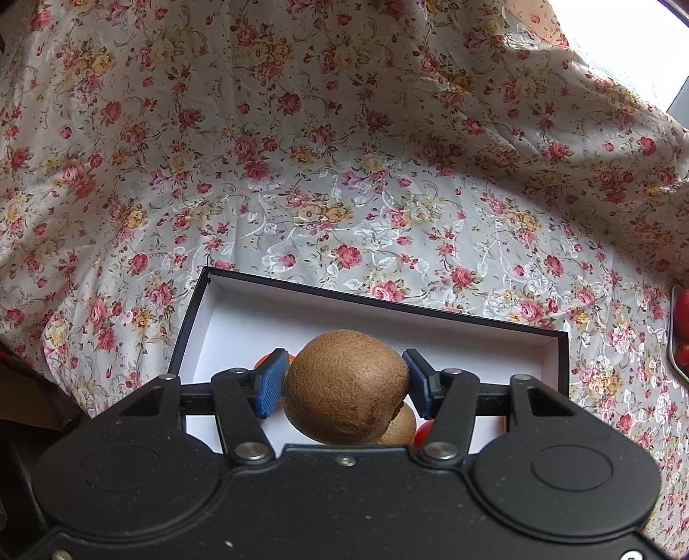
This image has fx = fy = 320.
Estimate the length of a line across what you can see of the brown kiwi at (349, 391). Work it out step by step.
Physical span ≈ 4.5 cm
Edge pixels: (292, 363), (395, 414)
Span in pixels = √((395 - 292)² + (414 - 363)²) = 115 px
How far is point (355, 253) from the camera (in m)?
0.30
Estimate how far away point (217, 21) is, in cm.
22.9
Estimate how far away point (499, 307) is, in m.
0.28
